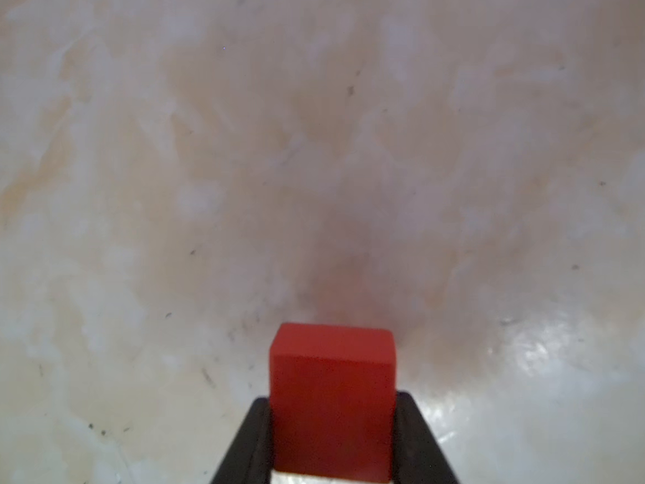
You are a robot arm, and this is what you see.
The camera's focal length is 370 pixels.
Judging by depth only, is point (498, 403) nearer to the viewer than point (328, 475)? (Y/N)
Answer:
N.
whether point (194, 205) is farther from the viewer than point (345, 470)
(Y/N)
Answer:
Y.
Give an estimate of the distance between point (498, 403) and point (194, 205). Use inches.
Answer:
4.4 in.
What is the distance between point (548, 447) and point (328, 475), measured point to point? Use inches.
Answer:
2.9 in.
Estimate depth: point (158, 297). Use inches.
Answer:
5.2 in.
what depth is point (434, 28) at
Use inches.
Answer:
4.0 in.
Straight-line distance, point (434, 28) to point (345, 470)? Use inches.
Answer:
4.3 in.
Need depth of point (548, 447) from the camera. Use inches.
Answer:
4.7 in.
